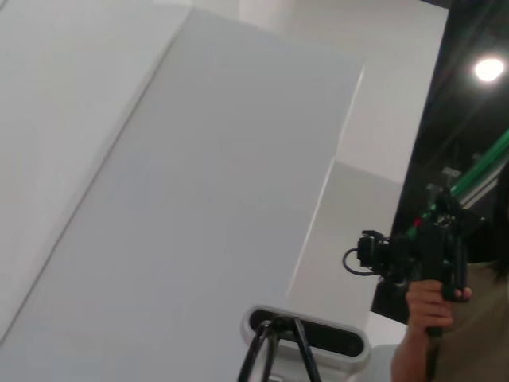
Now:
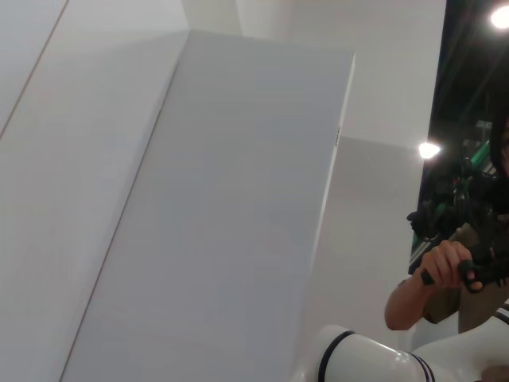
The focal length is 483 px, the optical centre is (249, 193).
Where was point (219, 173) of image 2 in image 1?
[204, 164]
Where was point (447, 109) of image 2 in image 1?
[417, 151]
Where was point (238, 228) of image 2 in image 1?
[217, 227]
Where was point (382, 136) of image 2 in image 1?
[363, 163]
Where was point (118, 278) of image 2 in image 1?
[69, 264]
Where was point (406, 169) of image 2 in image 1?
[382, 199]
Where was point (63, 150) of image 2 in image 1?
[30, 100]
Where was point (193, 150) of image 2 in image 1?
[178, 134]
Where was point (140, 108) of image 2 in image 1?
[126, 76]
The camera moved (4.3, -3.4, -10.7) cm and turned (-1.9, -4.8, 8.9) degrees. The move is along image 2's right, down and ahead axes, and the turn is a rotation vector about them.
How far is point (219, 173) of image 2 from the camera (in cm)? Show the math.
Same point in image 1: (204, 164)
Lens distortion: small
Without the rotation = (204, 164) rotated by (1.9, 4.8, -8.9) degrees = (239, 152)
Shift in y = 152 - 173 = -21 px
Pixels from centre = 152 - 193 = -41 px
Depth = (focal length * move down - pixels from centre * move ahead) / shift = (483 * (-3.4) - (-41) * (-10.7)) / (-21) = (-1642.2 - 438.7) / (-21) = -2080.9 / (-21) = 99.1 cm
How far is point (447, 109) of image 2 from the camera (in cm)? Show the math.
Same point in image 1: (417, 151)
Lens distortion: small
Without the rotation = (417, 151) rotated by (1.9, 4.8, -8.9) degrees = (454, 103)
Shift in x = 454 - 447 = 7 px, too small to triangulate
Estimated depth ~ 512.5 cm
